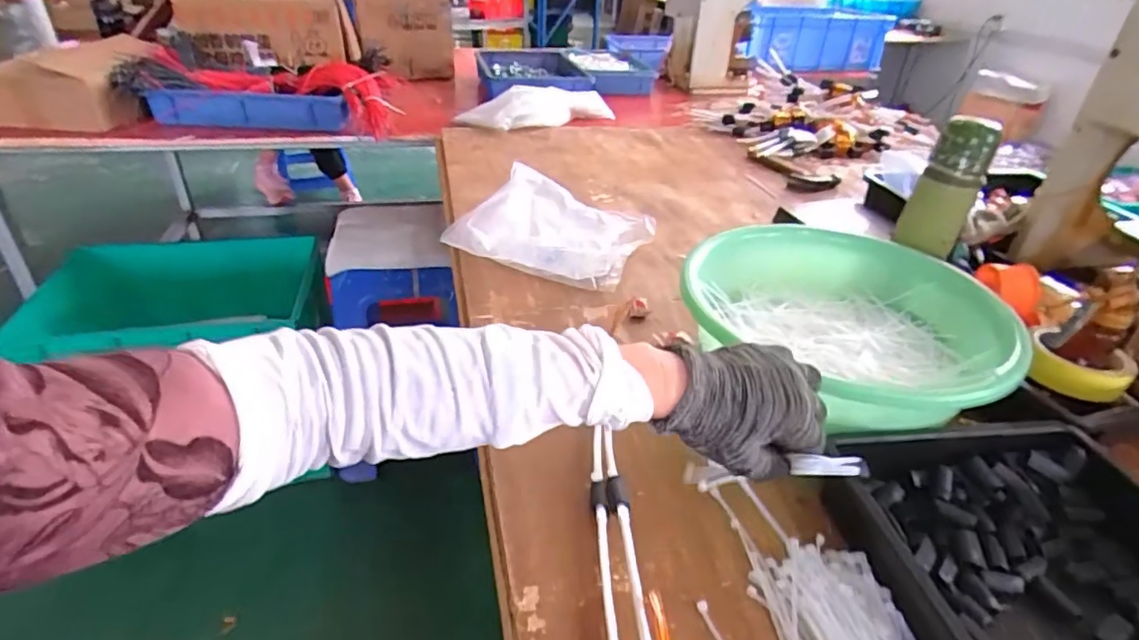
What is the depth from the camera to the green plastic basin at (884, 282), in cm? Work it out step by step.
Opposite edges: (680, 295), (1031, 355)
True size across the view ~ 37.8 cm
Size in pixels = sqrt((1031 - 680)**2 + (355 - 295)**2) = 356 px
Focal length ~ 590 px
Distance = focal length * true size / size in pixels = 590 * 37.8 / 356 = 62.6 cm
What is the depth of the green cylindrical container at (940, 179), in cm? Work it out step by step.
Opposite edges: (980, 118), (919, 250)
True size across the view ~ 17.1 cm
Size in pixels = sqrt((980 - 919)**2 + (250 - 118)**2) = 145 px
Distance = focal length * true size / size in pixels = 590 * 17.1 / 145 = 69.6 cm
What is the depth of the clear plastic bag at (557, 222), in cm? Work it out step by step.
Opposite edges: (461, 216), (618, 284)
True size across the view ~ 24.8 cm
Size in pixels = sqrt((618 - 461)**2 + (284 - 216)**2) = 171 px
Distance = focal length * true size / size in pixels = 590 * 24.8 / 171 = 85.6 cm
